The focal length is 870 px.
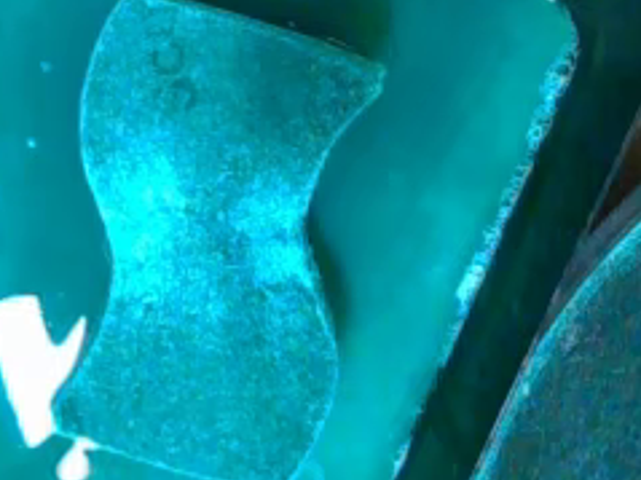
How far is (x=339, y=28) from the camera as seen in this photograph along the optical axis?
234 mm

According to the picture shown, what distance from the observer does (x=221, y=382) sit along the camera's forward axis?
0.223 meters

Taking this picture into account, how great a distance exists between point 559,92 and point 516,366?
0.250 feet

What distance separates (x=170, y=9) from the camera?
204 millimetres

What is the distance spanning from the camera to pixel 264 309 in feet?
0.730

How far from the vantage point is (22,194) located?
9.26 inches

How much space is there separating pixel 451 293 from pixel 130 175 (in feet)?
0.318

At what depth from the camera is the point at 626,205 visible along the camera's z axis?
246 millimetres

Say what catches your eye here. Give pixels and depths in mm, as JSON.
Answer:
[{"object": "sponge", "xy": [210, 250], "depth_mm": 219}]

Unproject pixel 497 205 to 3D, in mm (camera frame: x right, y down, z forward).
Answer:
(50, -10, 247)

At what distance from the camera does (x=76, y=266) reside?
0.789 feet

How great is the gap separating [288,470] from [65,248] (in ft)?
0.279

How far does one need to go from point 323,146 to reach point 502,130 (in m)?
0.057

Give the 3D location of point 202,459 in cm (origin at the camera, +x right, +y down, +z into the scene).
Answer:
(-3.0, 5.6, 22.5)

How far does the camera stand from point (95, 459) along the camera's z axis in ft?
0.827
